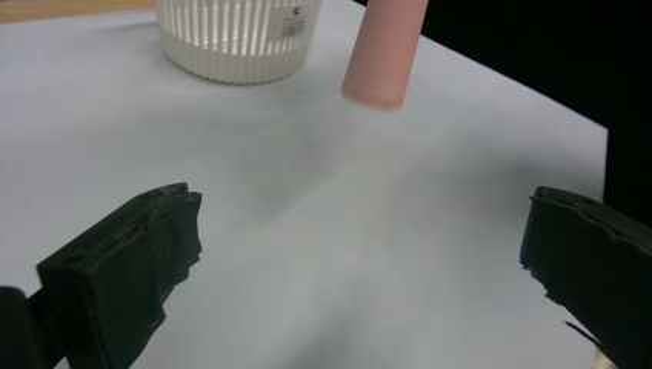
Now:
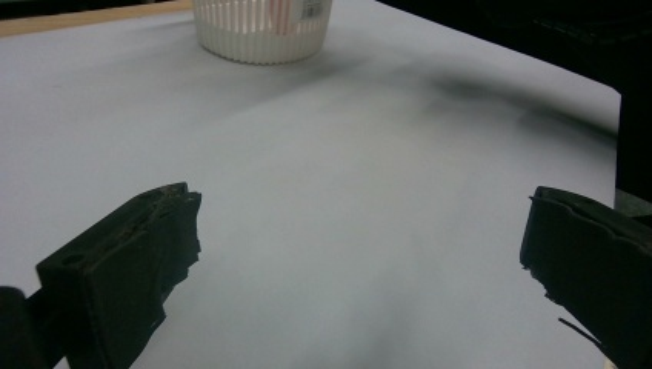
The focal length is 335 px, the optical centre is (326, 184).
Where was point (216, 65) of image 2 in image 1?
[181, 82]
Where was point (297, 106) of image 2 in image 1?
[269, 141]
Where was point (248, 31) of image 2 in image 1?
[219, 47]
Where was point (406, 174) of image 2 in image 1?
[385, 234]
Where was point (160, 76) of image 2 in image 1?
[112, 95]
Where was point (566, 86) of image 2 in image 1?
[556, 121]
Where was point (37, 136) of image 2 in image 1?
out of view
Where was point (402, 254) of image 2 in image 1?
[373, 347]
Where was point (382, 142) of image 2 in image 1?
[361, 190]
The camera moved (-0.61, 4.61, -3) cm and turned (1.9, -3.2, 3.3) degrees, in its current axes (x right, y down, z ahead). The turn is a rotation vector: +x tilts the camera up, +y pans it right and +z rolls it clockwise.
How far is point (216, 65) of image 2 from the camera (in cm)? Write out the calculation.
Match in image 1: (181, 82)
Lens distortion: small
Corrected for the turn = (181, 82) rotated by (-1.9, 3.2, -3.3) degrees = (199, 104)
Shift in y = 104 - 65 = 39 px
Pixels from centre = 104 - 184 = -80 px
Depth = (focal length × move down - pixels from centre × move ahead) / shift = (335 × 4.61 - (-80) × (-3)) / 39 = (1544.35 - 240) / 39 = 1304.35 / 39 = 33.4 cm
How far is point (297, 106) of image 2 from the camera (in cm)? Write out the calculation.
Match in image 1: (269, 141)
Lens distortion: small
Corrected for the turn = (269, 141) rotated by (-1.9, 3.2, -3.3) degrees = (286, 155)
Shift in y = 155 - 106 = 49 px
Pixels from centre = 155 - 184 = -29 px
Depth = (focal length × move down - pixels from centre × move ahead) / shift = (335 × 4.61 - (-29) × (-3)) / 49 = (1544.35 - 87) / 49 = 1457.35 / 49 = 29.7 cm
